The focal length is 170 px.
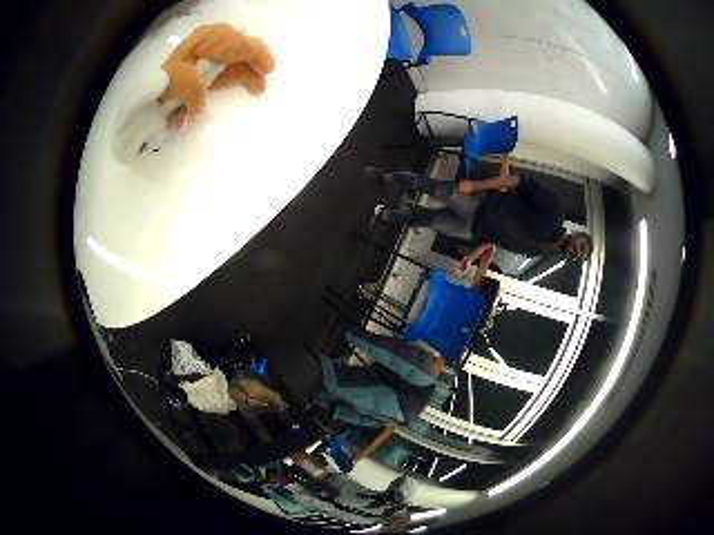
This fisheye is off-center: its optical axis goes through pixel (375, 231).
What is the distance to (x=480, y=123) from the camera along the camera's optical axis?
3.292ft

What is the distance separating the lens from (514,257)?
139.3cm

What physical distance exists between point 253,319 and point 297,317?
37.4 cm

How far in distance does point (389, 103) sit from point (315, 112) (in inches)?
61.63

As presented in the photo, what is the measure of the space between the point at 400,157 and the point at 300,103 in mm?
1707

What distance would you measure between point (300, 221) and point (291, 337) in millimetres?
960

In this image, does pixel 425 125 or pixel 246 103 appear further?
pixel 425 125

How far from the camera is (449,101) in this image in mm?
1322

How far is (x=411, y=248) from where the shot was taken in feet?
7.408

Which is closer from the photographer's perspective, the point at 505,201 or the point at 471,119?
the point at 505,201

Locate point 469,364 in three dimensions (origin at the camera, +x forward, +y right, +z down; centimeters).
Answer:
(130.2, 103.0, 151.9)

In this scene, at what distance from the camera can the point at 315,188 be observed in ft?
3.422

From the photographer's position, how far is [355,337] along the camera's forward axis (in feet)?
3.024

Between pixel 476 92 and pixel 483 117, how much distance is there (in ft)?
0.838

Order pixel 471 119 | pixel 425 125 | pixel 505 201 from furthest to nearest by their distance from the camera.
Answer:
pixel 425 125, pixel 471 119, pixel 505 201

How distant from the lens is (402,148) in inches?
54.22

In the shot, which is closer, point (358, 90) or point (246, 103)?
point (246, 103)

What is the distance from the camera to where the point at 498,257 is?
1478 millimetres

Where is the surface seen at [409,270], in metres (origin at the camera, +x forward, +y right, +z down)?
(2.142, 0.447, 0.593)

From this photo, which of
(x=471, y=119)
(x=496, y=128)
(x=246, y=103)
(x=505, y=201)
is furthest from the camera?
(x=471, y=119)

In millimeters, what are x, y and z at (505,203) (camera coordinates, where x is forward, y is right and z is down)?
(740, 694, -120)

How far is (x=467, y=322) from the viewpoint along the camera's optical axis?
0.720 metres

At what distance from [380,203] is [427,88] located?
1485mm
